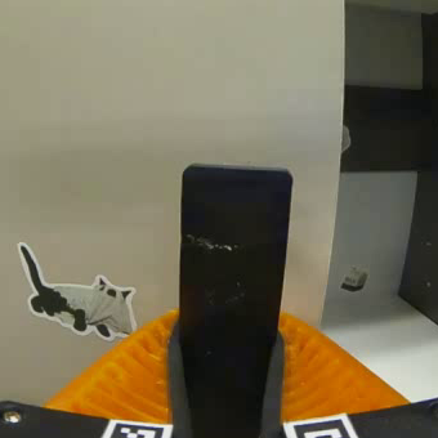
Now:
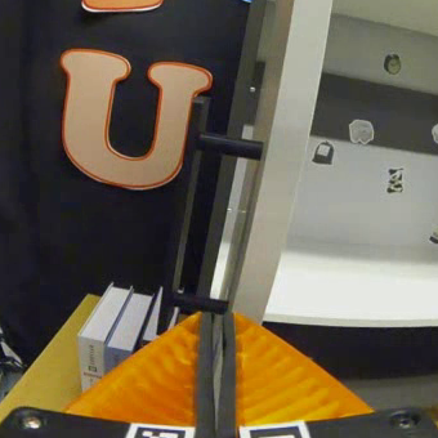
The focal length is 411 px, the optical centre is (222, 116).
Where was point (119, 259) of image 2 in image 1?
out of view
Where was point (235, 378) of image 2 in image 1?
on the gripper
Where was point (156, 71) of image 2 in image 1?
out of view
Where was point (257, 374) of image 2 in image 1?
on the gripper
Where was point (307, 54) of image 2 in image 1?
moved
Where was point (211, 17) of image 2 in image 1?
hidden
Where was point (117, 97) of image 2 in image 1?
out of view
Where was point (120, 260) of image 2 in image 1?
out of view
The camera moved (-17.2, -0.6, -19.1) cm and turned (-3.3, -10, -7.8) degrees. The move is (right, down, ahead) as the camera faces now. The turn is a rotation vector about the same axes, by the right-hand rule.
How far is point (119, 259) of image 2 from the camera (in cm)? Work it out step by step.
In image 1: out of view, so can't triangulate
Depth ≈ 87.2 cm
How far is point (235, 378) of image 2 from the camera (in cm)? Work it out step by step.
In image 1: it moves with the camera, so can't triangulate
Depth ≈ 8.4 cm
